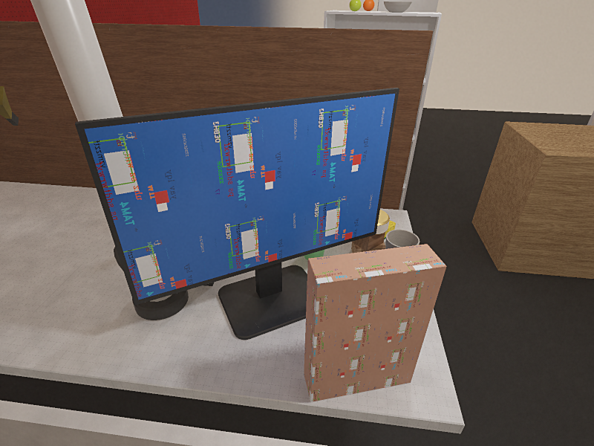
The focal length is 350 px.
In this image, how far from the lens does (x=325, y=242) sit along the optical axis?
795 millimetres

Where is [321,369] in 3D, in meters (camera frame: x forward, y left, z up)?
(0.566, -0.039, -0.235)

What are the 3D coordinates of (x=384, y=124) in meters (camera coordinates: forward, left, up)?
(0.703, -0.174, 0.196)

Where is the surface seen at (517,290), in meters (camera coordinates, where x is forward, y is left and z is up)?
(1.863, -1.162, -0.355)

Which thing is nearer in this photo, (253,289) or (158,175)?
(158,175)

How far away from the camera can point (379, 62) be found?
110.6 centimetres

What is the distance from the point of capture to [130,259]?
23.79 inches

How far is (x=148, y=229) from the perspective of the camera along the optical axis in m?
0.59

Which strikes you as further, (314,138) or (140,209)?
(314,138)

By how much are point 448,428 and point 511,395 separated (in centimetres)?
101.9

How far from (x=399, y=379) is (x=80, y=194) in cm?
118.1

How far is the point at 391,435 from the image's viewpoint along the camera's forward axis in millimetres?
1238

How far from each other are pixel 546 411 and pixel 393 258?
130.5 cm

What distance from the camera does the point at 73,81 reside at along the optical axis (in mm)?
537

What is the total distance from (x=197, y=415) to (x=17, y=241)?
0.83 meters

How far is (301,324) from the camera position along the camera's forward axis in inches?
29.77

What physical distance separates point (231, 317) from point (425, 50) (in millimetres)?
954

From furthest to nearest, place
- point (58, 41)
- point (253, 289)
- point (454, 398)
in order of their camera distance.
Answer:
point (253, 289) > point (454, 398) > point (58, 41)

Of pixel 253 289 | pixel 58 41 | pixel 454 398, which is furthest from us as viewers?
pixel 253 289

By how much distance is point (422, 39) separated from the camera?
41.66 inches

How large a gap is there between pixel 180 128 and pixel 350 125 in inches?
12.27

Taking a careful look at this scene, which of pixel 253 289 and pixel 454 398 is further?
pixel 253 289

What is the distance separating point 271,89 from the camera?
1192 mm
